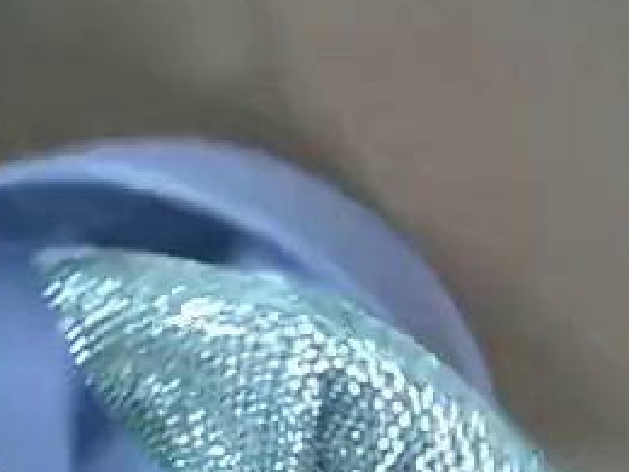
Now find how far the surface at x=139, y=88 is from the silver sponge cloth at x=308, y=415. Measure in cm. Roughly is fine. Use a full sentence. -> A string stretched from the silver sponge cloth at x=308, y=415 to the surface at x=139, y=88 would measure 11 centimetres.
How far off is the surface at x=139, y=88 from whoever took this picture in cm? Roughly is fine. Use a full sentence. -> In camera coordinates, the surface at x=139, y=88 has a depth of 22 centimetres.
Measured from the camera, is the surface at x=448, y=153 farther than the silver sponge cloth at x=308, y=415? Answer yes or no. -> yes
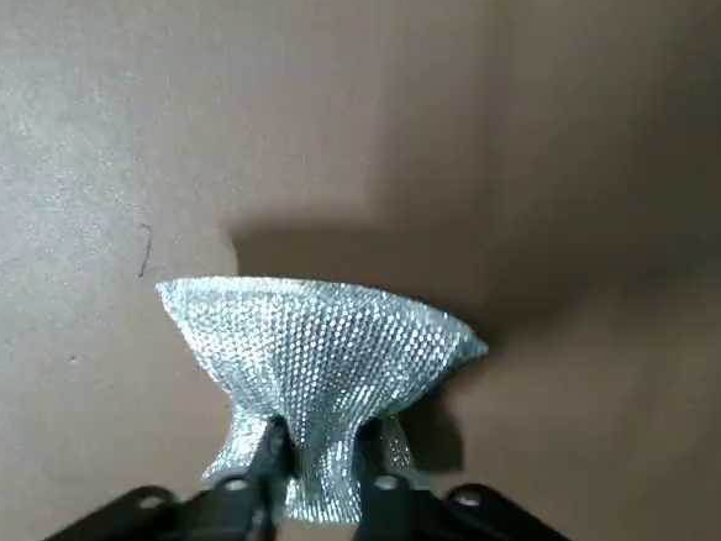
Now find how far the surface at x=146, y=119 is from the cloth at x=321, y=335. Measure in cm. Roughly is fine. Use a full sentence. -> A string stretched from the cloth at x=321, y=335 to the surface at x=146, y=119 would measure 7 centimetres.
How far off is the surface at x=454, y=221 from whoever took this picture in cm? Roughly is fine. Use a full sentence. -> In camera coordinates, the surface at x=454, y=221 has a depth of 14 centimetres.
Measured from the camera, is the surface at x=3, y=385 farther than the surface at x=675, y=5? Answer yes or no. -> yes
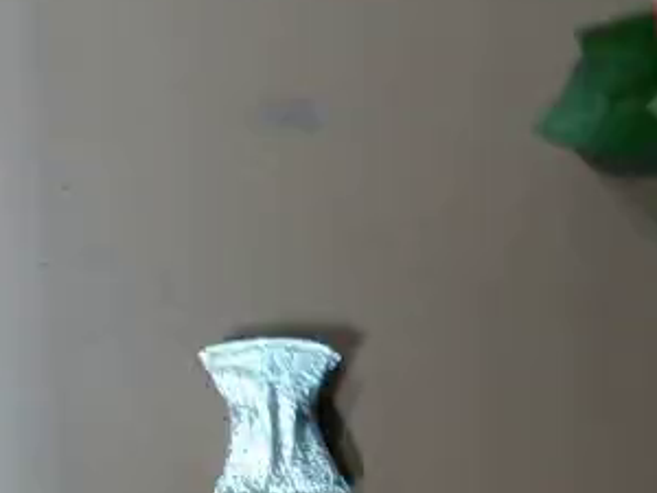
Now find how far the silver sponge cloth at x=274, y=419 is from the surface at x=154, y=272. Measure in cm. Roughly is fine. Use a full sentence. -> A string stretched from the surface at x=154, y=272 to the silver sponge cloth at x=274, y=419 would measure 13 centimetres.
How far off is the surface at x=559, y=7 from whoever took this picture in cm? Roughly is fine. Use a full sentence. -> In camera coordinates, the surface at x=559, y=7 has a depth of 58 centimetres.
